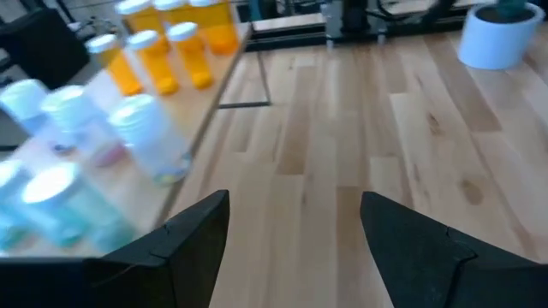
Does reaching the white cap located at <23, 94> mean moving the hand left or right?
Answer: Left.
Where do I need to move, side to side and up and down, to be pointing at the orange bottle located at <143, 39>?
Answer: Left 137 millimeters, then up 70 millimeters.
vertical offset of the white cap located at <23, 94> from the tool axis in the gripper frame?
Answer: Up 26 millimeters.
